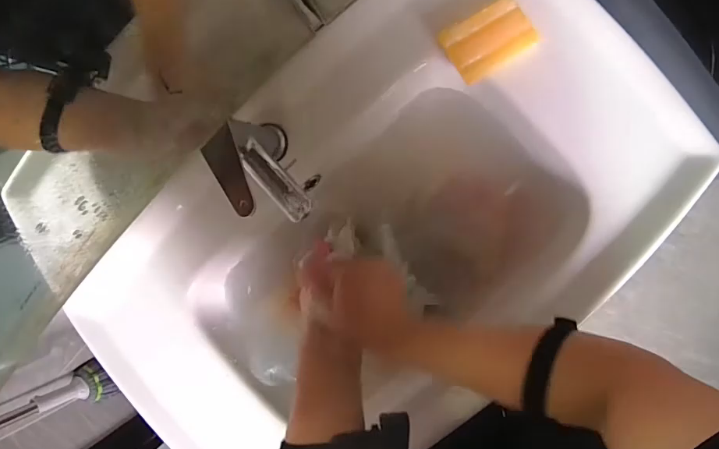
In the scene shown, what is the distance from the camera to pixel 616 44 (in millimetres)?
477

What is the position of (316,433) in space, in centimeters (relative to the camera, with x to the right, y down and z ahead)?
(-4.3, 20.2, 43.0)

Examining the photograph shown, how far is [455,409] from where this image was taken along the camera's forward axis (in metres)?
0.523

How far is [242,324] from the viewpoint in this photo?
0.642 meters

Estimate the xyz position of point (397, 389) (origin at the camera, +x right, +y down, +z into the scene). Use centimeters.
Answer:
(4.8, 22.2, 61.3)

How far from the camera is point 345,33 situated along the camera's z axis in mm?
539

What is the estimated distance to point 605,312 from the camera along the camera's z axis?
1272 mm

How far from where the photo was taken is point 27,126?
0.420 meters

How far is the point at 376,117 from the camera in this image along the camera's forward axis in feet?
1.901

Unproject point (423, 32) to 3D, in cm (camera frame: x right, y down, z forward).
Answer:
(7.7, -23.0, 53.7)

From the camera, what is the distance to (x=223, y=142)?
0.403m

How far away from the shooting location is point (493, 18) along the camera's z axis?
49.6 centimetres
